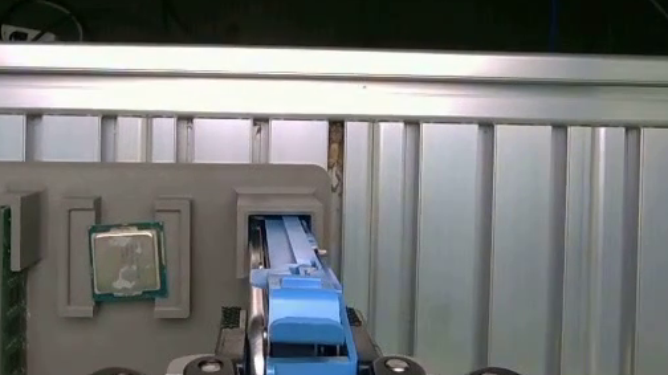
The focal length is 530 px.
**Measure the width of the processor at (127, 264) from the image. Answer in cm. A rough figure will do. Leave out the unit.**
4

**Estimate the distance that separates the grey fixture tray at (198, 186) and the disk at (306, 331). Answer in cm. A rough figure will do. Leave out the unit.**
16

